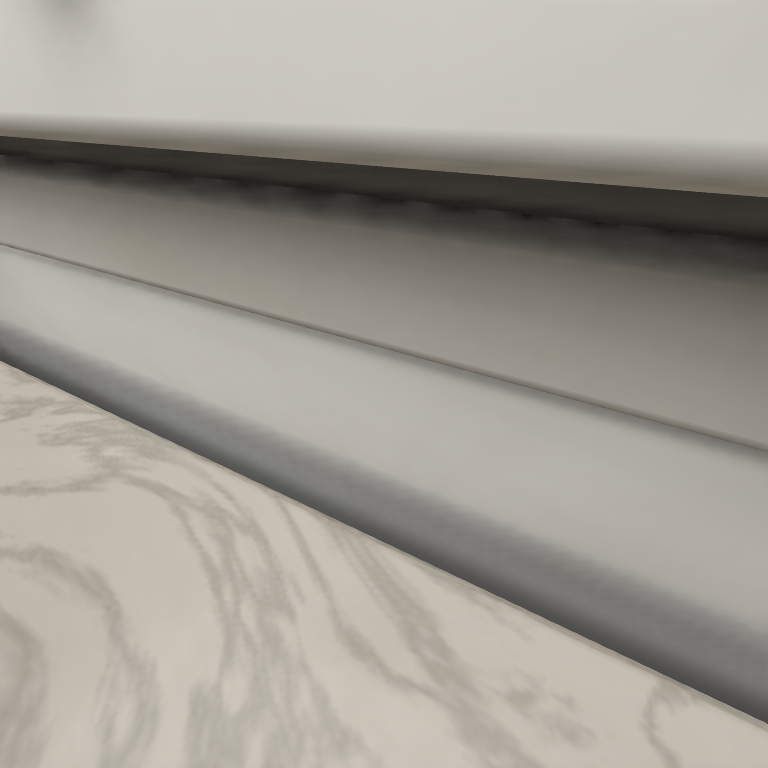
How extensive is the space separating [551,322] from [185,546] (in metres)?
0.27

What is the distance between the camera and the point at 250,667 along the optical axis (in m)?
0.20

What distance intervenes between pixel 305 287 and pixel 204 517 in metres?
0.20

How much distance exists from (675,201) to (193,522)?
317 mm

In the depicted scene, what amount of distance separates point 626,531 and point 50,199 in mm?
388

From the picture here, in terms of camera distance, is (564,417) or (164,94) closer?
(164,94)

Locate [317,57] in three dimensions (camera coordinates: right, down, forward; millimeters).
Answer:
(-13, -65, 69)

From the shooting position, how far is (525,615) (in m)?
0.21

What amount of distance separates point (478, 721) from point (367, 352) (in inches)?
7.86

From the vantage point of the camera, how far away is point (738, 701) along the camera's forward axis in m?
0.26

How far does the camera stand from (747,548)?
0.17m

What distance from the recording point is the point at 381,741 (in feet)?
0.58

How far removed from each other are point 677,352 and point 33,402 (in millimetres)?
518

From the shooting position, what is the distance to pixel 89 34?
0.09 metres

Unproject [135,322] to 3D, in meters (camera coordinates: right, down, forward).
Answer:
(-0.206, -0.051, 0.291)

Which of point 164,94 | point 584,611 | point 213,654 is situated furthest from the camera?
point 584,611

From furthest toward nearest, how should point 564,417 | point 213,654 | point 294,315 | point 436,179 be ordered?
point 213,654
point 294,315
point 564,417
point 436,179

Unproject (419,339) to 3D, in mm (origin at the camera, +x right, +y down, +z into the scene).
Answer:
(16, -20, 157)

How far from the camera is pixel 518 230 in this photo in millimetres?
114

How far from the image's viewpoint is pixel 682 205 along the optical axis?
0.10 m

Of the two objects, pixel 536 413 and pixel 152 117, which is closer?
pixel 152 117

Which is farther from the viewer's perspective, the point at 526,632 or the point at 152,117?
the point at 526,632

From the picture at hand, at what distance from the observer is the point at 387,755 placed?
0.566 ft
